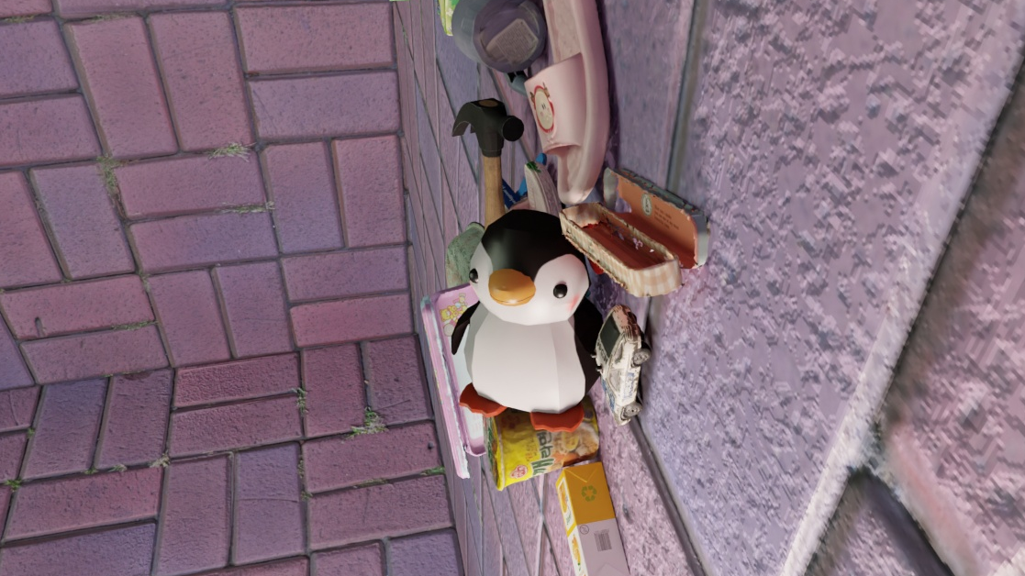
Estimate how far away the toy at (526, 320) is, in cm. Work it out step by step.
Opposite edges: (537, 210), (537, 430)
Actual size ≈ 19.9 cm
Size in pixels = 430 - 210 = 220 px
Focal length ≈ 840 px
Distance = focal length · actual size / size in pixels = 840 · 19.9 / 220 = 76.0 cm
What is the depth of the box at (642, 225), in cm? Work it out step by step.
Opposite edges: (605, 168), (699, 267)
Actual size ≈ 9.8 cm
Size in pixels = √((699 - 605)² + (267 - 168)²) = 137 px
Distance = focal length · actual size / size in pixels = 840 · 9.8 / 137 = 60.1 cm
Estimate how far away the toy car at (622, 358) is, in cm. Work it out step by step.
Opposite edges: (611, 309), (638, 413)
Actual size ≈ 8.8 cm
Size in pixels = √((638 - 611)² + (413 - 309)²) = 107 px
Distance = focal length · actual size / size in pixels = 840 · 8.8 / 107 = 69.1 cm
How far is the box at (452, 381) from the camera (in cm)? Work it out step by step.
Opposite edges: (449, 288), (461, 478)
Actual size ≈ 23.0 cm
Size in pixels = √((461 - 449)² + (478 - 288)²) = 190 px
Distance = focal length · actual size / size in pixels = 840 · 23.0 / 190 = 101.7 cm
